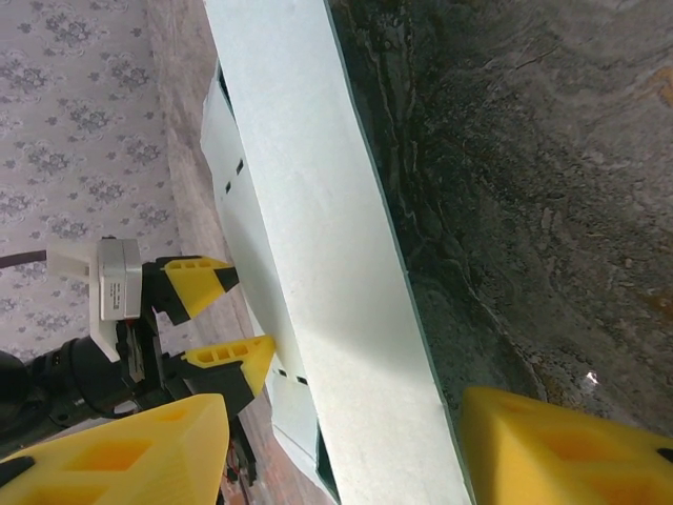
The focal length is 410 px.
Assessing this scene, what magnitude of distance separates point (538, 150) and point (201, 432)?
0.307 feet

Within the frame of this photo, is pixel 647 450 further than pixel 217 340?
No

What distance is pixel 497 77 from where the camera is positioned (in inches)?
3.89

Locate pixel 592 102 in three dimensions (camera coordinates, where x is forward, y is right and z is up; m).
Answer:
(0.081, 0.051, 0.030)

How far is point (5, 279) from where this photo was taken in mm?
648

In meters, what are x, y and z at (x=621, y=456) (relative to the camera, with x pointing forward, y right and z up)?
(0.062, 0.043, -0.031)

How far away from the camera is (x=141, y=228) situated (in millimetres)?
706

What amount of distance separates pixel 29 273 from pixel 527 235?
0.784 metres

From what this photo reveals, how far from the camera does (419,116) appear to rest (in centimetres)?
12.6

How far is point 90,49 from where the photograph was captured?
558 mm

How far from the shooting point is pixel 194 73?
369 mm

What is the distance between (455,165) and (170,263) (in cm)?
29.8

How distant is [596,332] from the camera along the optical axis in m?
0.090

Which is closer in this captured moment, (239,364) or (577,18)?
(577,18)

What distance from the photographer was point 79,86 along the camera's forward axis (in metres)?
0.571

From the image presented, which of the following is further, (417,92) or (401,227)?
(401,227)

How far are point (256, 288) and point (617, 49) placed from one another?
0.273m
